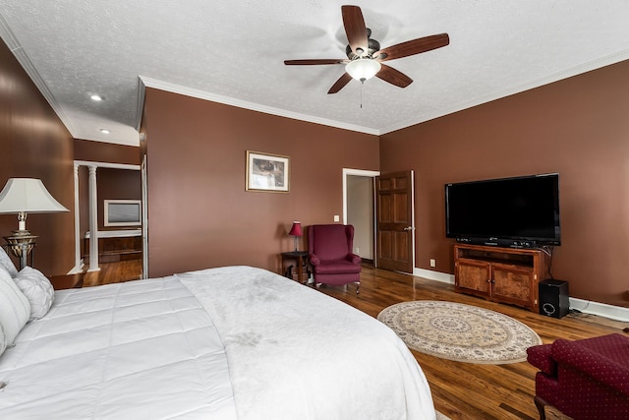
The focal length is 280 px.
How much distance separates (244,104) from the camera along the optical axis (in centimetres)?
407

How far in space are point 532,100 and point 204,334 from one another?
14.9 feet

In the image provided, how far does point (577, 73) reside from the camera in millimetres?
3221

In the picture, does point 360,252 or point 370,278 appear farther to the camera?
point 360,252

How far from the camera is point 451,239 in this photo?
177 inches

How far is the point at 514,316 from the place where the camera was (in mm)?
3121

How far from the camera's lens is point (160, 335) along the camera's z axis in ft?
3.92

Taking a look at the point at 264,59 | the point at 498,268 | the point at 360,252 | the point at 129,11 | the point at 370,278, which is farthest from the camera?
the point at 360,252

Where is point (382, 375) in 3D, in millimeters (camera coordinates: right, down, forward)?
(274, 662, 1106)

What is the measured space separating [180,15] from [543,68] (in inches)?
154

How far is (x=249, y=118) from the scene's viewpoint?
415 centimetres

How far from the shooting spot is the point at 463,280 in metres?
3.90

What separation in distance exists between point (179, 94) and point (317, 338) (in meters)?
3.64

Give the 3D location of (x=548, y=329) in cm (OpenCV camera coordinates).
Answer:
(235, 119, 277)

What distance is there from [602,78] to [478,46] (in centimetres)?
161

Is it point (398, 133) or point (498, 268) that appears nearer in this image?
point (498, 268)

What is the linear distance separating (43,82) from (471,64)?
5035mm

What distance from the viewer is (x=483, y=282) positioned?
3691mm

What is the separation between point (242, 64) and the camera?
3.04m

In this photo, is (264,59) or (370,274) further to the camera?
(370,274)

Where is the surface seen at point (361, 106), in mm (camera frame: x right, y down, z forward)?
(733, -1621, 4336)

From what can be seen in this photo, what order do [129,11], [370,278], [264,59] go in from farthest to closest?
[370,278], [264,59], [129,11]

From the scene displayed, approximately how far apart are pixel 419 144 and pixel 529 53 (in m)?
2.15
